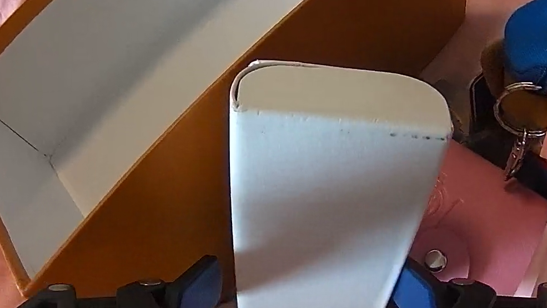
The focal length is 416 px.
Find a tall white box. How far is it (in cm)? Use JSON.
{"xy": [332, 182], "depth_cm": 10.5}
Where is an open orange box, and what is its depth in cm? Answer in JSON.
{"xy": [332, 27], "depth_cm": 16.2}
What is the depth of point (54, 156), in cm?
30.4
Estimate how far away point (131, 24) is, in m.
0.308
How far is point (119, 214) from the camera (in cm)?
12.6
